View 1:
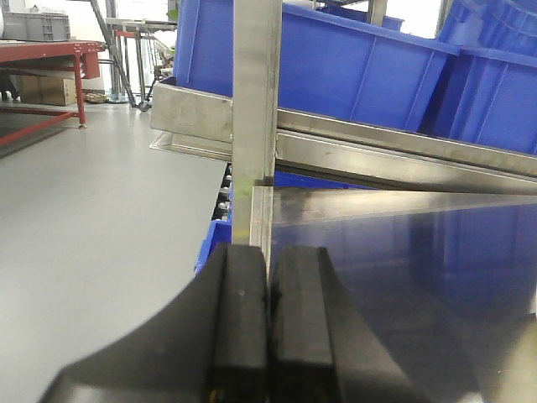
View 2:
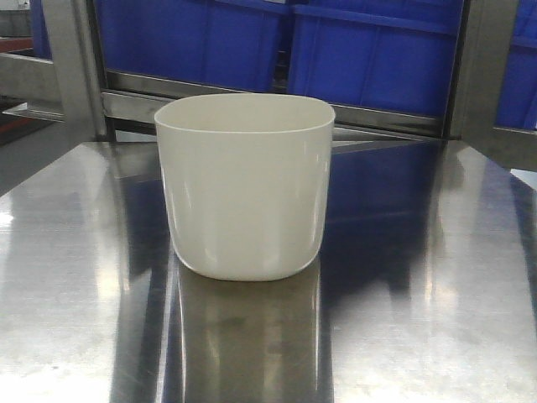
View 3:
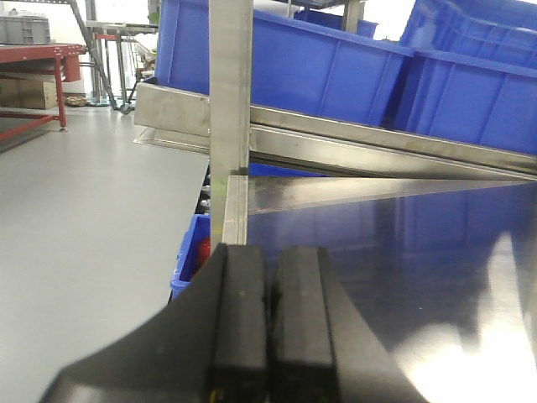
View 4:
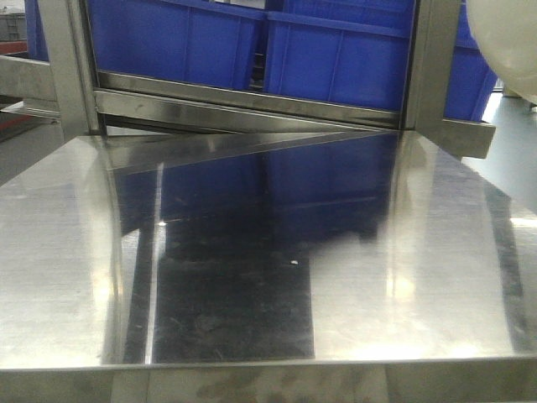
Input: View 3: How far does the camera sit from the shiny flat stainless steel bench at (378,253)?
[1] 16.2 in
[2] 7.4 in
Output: [1]
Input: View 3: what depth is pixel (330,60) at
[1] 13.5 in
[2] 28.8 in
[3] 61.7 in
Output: [2]
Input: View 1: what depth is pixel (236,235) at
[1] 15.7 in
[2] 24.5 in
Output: [2]
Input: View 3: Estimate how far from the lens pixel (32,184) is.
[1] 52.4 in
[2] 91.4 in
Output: [2]
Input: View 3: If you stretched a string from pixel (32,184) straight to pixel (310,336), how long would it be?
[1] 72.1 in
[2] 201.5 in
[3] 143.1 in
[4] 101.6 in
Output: [4]
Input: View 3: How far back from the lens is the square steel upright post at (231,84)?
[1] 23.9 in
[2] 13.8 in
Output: [1]
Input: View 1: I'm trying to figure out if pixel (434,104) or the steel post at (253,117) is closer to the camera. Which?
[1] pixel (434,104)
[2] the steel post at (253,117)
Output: [2]
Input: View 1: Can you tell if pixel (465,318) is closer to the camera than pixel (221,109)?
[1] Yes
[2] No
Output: [1]
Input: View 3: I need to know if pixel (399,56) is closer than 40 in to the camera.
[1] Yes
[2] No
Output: [1]
